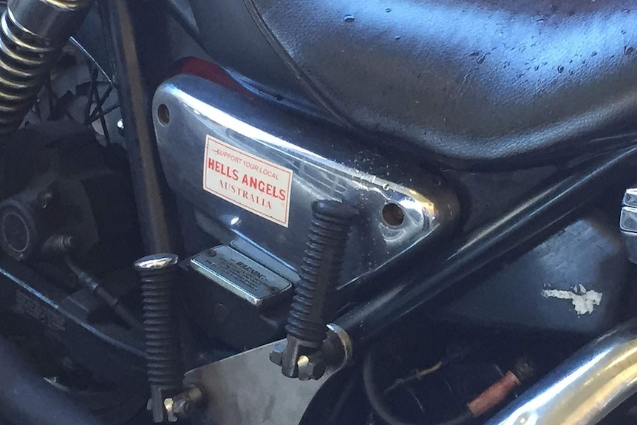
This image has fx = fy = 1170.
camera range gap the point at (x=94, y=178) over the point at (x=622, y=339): 1.3 ft
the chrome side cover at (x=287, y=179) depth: 3.8 ft
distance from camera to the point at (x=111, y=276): 4.7 ft
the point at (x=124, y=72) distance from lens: 4.2 ft
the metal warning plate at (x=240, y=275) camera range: 4.0 ft
